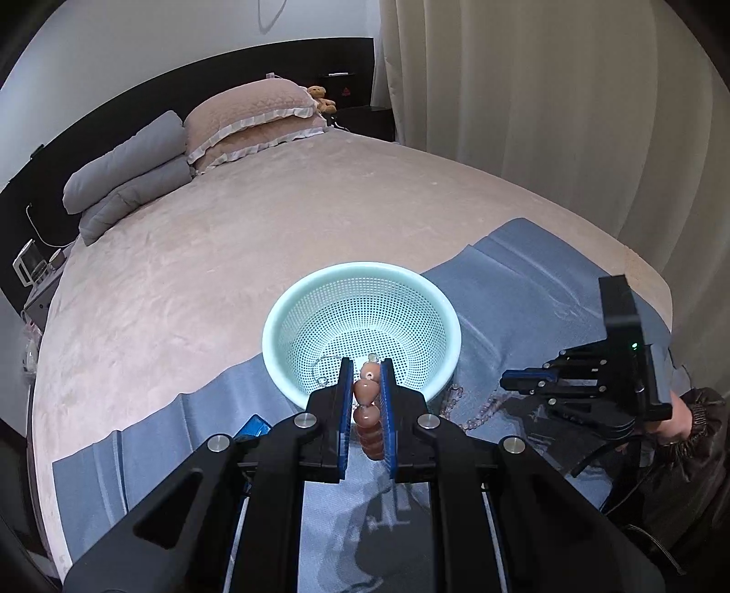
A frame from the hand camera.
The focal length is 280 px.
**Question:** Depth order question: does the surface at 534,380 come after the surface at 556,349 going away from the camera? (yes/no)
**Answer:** No.

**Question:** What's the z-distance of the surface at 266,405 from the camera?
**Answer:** Around 298 millimetres.

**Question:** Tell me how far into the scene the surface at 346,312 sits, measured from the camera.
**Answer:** Around 378 millimetres.

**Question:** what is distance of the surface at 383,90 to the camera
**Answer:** Around 1458 millimetres.

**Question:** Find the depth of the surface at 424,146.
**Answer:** Around 1450 millimetres.

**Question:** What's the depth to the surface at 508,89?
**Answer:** Around 847 millimetres.

